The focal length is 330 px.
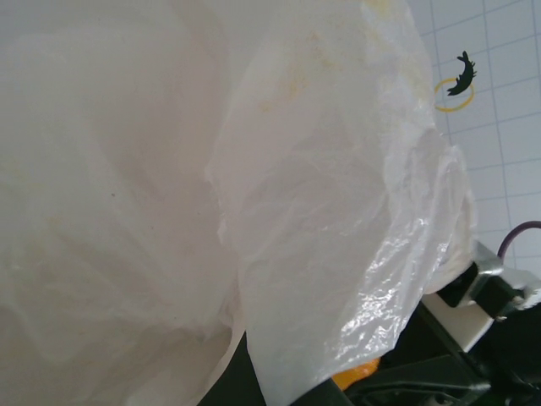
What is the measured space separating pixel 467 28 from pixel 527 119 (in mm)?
212

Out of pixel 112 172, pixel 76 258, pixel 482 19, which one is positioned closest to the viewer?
pixel 76 258

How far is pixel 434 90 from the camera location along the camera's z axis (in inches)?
26.78

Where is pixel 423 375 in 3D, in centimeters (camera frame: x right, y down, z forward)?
(9.0, 9.9, 19.1)

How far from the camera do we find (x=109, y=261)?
0.239 metres

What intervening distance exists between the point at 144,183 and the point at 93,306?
4.10 inches

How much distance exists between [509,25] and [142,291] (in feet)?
2.534

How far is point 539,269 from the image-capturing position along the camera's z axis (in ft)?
2.156

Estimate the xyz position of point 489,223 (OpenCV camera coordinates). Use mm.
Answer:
(454, 40, 679)

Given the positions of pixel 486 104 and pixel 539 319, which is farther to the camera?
pixel 486 104

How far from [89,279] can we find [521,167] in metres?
0.757

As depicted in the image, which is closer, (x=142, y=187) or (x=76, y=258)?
(x=76, y=258)

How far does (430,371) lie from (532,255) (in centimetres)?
63.3

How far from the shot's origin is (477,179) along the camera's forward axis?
0.675 metres

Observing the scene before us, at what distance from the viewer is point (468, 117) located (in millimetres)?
665

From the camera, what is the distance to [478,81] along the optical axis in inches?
25.58

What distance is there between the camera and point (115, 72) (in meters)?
0.259

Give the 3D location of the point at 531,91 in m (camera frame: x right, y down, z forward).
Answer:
(0.495, -0.213, 0.620)

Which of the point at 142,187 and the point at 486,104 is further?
the point at 486,104

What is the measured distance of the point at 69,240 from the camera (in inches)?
8.60

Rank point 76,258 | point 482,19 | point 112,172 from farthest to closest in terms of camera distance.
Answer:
point 482,19 > point 112,172 > point 76,258

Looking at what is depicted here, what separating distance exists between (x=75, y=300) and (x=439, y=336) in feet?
0.804

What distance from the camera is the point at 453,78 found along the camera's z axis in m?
0.665
